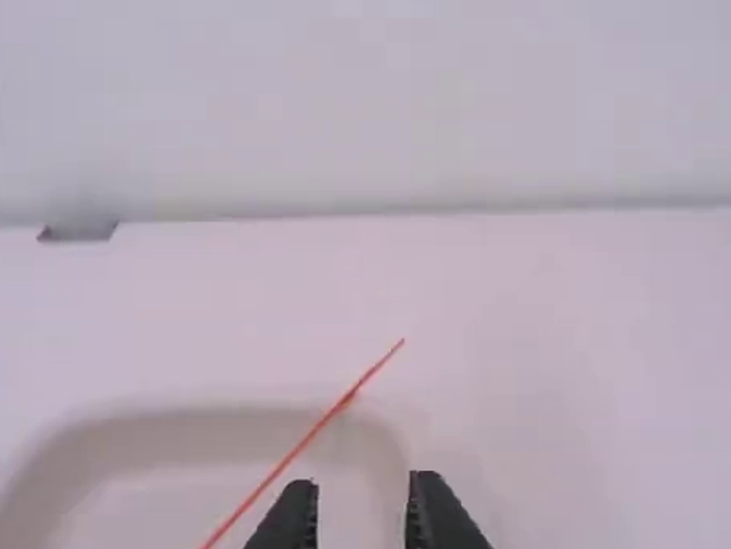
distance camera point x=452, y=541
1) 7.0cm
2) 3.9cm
1
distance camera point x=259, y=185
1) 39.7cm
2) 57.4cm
2
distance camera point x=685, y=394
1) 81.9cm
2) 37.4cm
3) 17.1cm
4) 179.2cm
2
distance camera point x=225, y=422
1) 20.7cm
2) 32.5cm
2
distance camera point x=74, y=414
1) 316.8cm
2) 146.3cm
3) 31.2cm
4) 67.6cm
3
